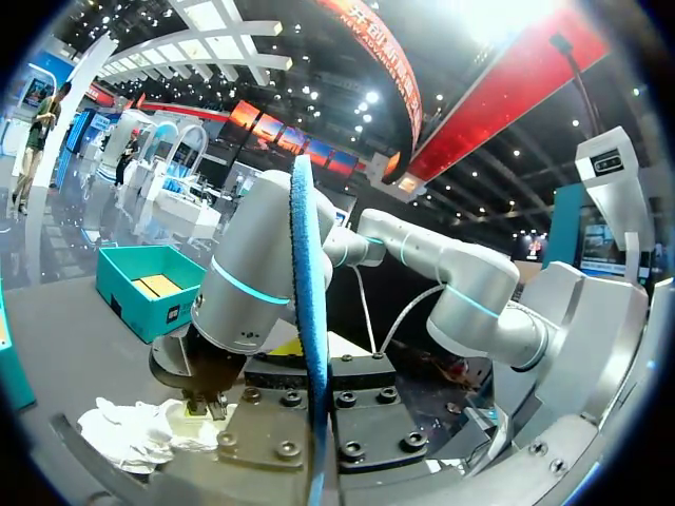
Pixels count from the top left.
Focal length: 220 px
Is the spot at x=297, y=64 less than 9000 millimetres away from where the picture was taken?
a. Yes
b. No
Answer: a.
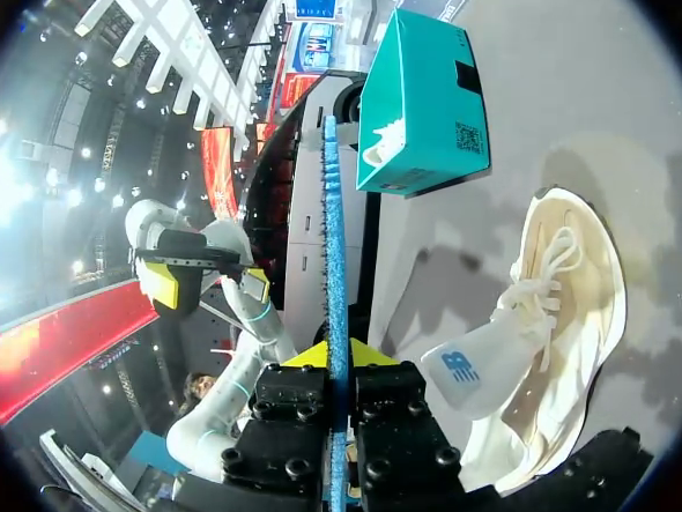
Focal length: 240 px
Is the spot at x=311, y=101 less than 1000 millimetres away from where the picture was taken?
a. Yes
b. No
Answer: b.
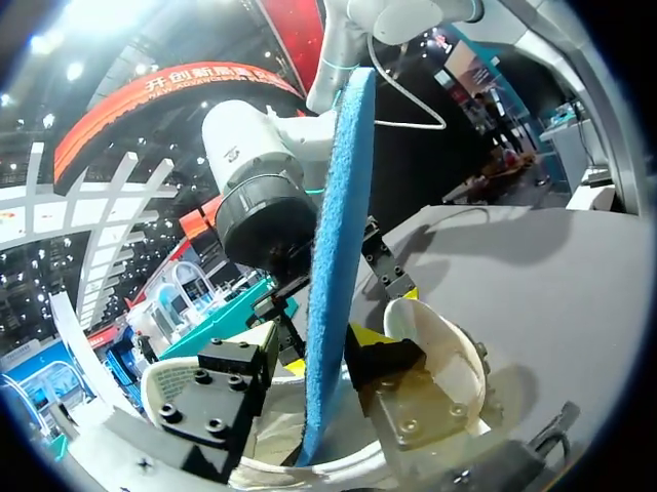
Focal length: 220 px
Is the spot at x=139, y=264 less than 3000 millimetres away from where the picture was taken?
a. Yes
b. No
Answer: b.
